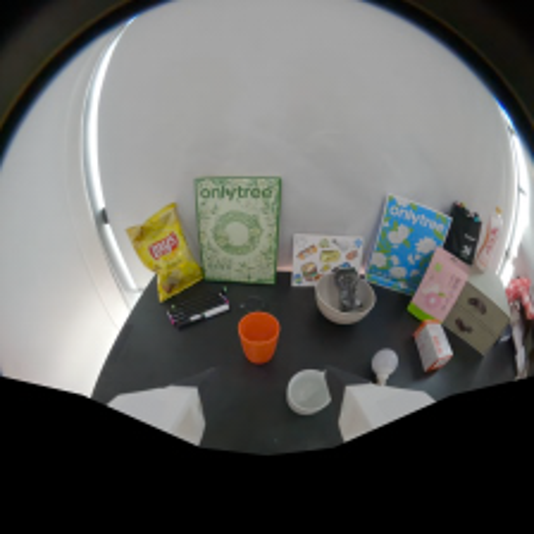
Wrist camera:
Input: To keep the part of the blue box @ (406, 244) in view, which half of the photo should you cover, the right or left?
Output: Left
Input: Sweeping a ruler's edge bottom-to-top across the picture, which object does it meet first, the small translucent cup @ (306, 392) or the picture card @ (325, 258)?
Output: The small translucent cup
